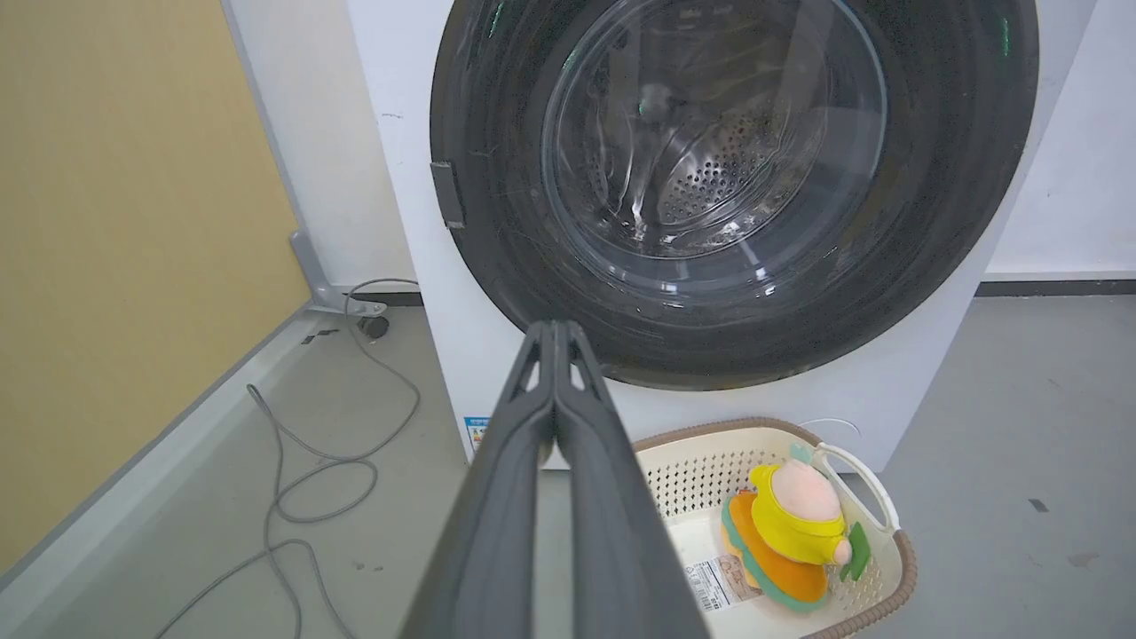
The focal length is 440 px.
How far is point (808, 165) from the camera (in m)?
0.43
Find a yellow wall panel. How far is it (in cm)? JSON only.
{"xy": [114, 222], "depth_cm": 63.9}
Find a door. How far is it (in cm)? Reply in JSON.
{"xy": [498, 256], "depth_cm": 43.7}
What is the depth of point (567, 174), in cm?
44.6
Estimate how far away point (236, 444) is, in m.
0.81
